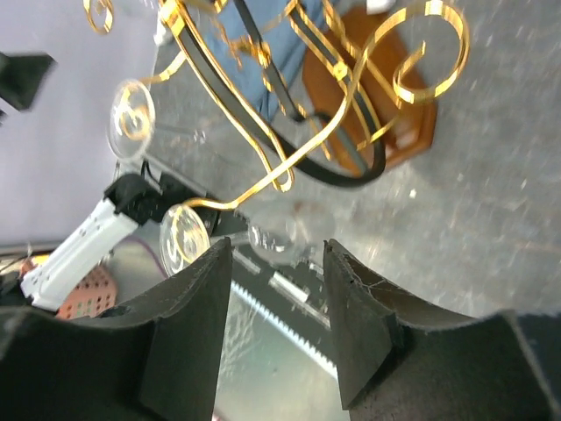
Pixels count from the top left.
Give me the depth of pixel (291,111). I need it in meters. 0.278
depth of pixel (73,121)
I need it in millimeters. 756
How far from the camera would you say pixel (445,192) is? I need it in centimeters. 38.9
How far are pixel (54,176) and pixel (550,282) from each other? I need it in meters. 0.912
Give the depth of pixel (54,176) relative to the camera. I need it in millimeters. 777
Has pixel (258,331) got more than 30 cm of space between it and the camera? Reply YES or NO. YES
